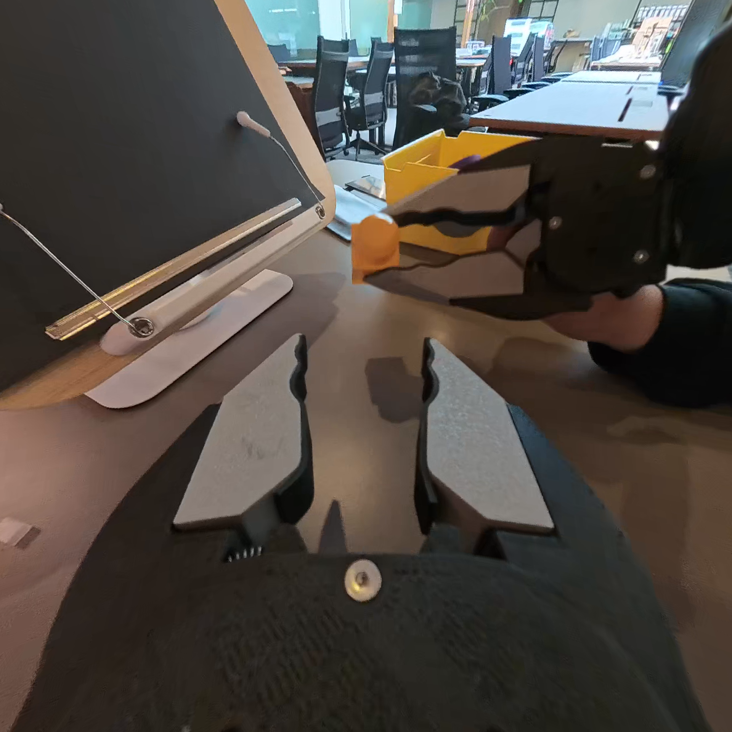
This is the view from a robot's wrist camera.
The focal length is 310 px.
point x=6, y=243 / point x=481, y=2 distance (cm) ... 761.1
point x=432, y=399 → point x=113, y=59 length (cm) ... 27.7
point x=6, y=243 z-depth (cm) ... 14.4
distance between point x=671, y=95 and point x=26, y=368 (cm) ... 423.2
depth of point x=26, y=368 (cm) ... 14.5
